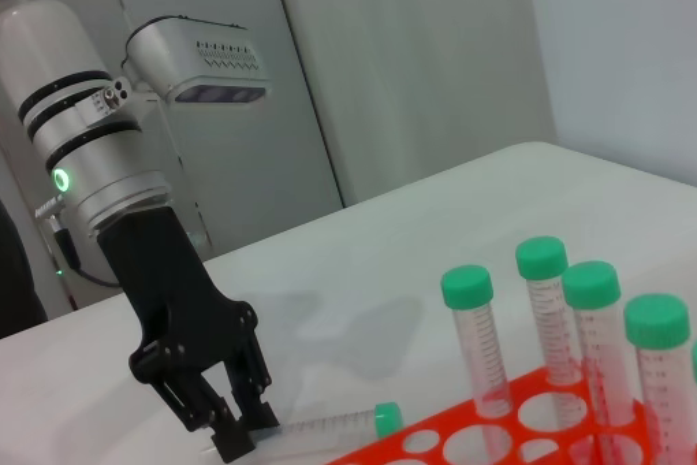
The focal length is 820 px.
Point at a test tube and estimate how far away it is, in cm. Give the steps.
Pixel: (466, 286)
Opposite edges: (463, 266), (488, 417)
Size in the image = sqrt((488 - 463)**2 + (417 - 266)**2) = 153 px
Actual size ~ 7.0 cm
Distance = focal length * actual size / size in the image = 820 * 7.0 / 153 = 37.5 cm
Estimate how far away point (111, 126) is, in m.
0.487
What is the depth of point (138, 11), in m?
2.126
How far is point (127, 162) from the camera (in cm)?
48.4
